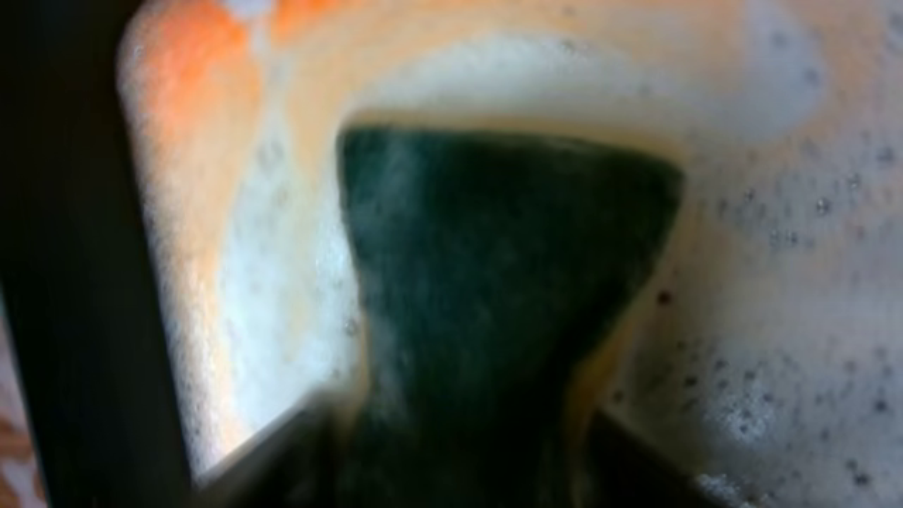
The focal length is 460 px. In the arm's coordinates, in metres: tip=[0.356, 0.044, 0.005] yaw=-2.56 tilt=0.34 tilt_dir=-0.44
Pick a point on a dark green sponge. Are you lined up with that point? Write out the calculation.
Dark green sponge: pixel (493, 268)
Going straight down, the gripper lands at: (446, 420)
Offset right in the picture ≈ 0.009 m
Offset up in the picture ≈ 0.034 m
Picture right, in the arm's axes = (cos(yaw), sin(yaw)) = (cos(-2.56), sin(-2.56)) = (-0.836, -0.549)
Picture up, in the arm's axes = (-sin(yaw), cos(yaw)) = (0.549, -0.836)
Move = offset right × picture right + offset up × picture up = 0.009 × (-0.836, -0.549) + 0.034 × (0.549, -0.836) = (0.011, -0.033) m
New position = tip + move = (0.356, 0.044) + (0.011, -0.033) = (0.367, 0.011) m
Distance to move = √(0.011² + (-0.033)²) = 0.035 m
Lined up (within 0.02 m)? 0.035 ≥ 0.02, so no
